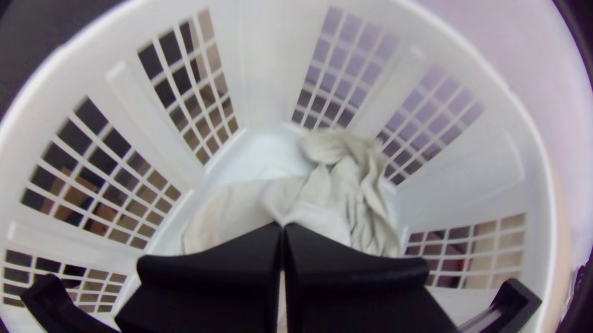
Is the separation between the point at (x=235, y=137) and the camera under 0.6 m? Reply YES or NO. YES
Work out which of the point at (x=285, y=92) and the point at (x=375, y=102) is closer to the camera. point at (x=375, y=102)
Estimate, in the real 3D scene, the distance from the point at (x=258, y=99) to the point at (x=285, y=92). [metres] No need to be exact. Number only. 0.04
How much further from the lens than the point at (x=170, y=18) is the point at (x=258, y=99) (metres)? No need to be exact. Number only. 0.16
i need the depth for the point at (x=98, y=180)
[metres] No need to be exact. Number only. 0.13
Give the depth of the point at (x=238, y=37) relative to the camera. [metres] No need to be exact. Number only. 0.19
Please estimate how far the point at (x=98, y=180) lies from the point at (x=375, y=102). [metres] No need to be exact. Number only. 0.30
